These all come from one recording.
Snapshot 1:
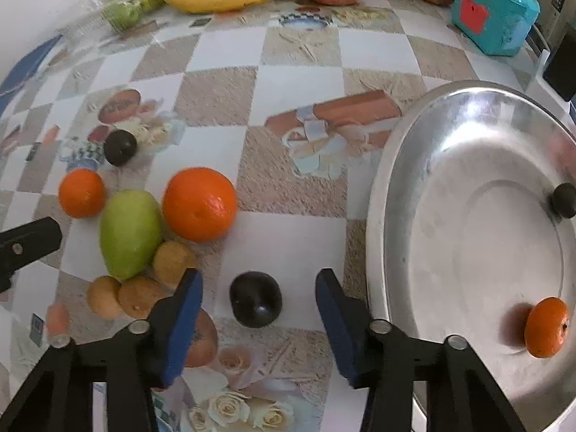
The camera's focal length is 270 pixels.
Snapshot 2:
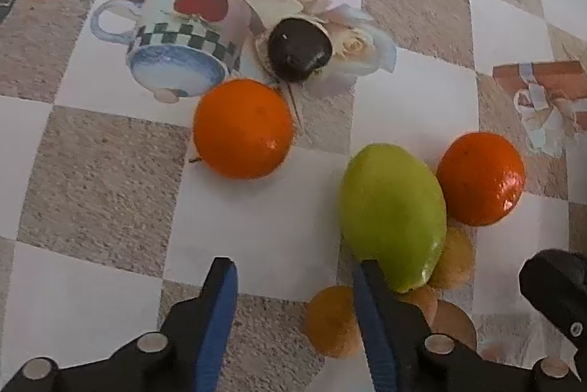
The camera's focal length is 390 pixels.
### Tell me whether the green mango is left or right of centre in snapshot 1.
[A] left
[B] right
A

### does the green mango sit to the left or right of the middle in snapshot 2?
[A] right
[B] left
A

